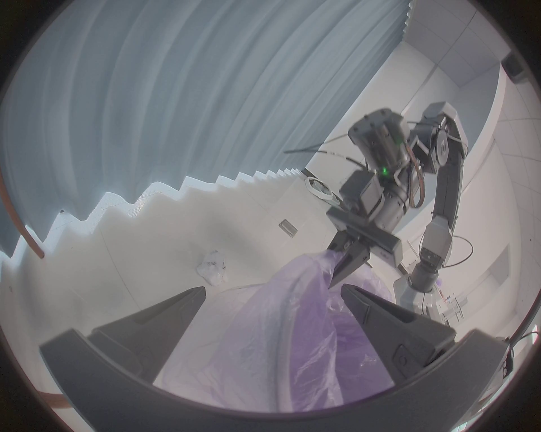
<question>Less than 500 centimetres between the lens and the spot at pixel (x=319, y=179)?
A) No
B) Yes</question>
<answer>B) Yes</answer>
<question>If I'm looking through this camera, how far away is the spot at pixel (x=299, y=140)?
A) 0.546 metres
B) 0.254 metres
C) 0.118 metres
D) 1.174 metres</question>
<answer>D) 1.174 metres</answer>
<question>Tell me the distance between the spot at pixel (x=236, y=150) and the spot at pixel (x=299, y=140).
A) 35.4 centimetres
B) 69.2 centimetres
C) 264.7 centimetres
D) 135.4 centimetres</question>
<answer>B) 69.2 centimetres</answer>
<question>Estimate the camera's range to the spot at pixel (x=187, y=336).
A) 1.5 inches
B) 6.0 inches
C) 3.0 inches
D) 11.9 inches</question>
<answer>D) 11.9 inches</answer>
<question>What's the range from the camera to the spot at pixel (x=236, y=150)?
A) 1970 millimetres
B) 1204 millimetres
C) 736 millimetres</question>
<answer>C) 736 millimetres</answer>
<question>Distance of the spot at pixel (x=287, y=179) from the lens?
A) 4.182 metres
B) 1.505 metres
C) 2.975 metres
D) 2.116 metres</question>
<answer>B) 1.505 metres</answer>
